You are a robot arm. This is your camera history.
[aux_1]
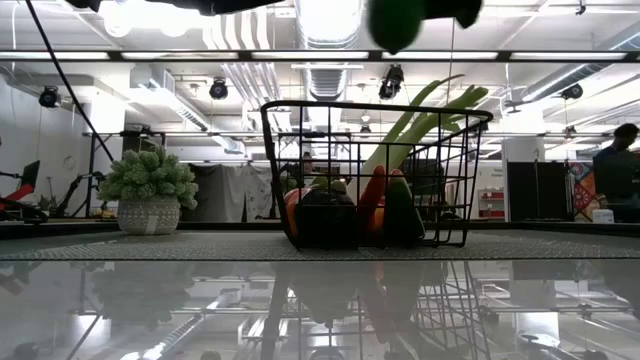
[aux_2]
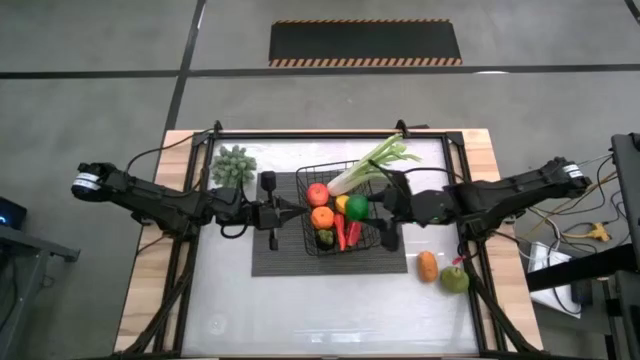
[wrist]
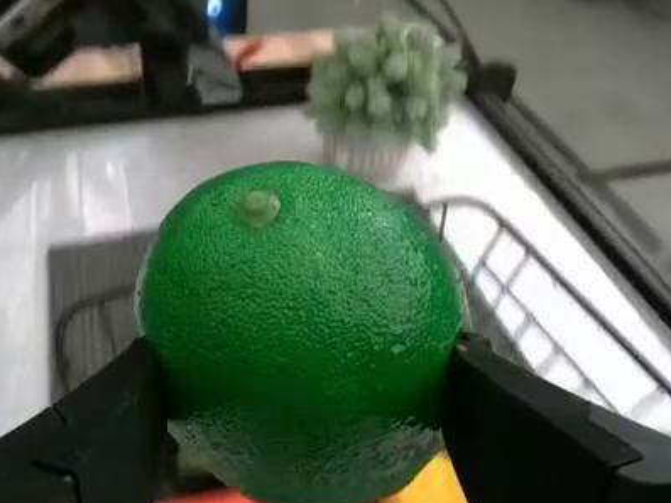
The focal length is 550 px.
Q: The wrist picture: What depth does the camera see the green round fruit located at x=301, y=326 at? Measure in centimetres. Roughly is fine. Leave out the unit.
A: 9
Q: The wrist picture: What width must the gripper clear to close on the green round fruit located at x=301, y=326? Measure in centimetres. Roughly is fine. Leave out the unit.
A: 6
